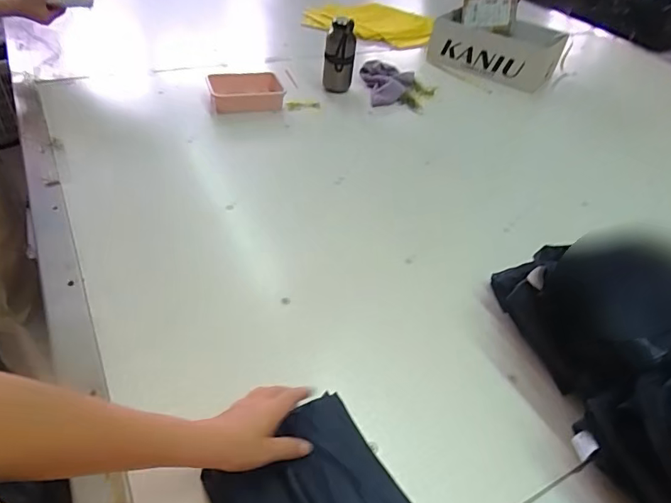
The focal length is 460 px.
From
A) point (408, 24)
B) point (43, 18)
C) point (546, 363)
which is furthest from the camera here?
point (408, 24)

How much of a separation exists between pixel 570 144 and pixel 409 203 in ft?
1.594

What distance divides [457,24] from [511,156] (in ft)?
1.541

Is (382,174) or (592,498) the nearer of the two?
(592,498)

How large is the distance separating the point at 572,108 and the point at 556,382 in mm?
1027

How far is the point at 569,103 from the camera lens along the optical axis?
138.3 centimetres

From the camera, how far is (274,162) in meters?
1.086

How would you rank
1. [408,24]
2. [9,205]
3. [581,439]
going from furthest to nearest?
[408,24]
[9,205]
[581,439]

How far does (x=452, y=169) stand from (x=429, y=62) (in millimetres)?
458

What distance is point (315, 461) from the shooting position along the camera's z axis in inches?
18.55

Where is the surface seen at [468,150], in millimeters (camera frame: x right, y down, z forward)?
(341, -261, 1202)

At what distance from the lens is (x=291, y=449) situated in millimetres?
468

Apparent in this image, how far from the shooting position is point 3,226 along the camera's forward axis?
1.239 metres

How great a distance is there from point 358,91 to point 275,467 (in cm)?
102.4

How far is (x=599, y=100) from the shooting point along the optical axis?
136.6 centimetres

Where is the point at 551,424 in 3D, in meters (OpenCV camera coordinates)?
(0.267, 0.214, 0.573)

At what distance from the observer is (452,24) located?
1.428m

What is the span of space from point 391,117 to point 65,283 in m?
0.824

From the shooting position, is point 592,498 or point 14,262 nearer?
point 592,498

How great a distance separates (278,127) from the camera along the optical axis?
1.031m

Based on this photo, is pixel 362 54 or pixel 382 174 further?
pixel 362 54

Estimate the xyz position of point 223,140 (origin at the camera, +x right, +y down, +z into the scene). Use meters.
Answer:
(-0.254, -0.253, 1.051)

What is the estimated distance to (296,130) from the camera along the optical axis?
1.075 m
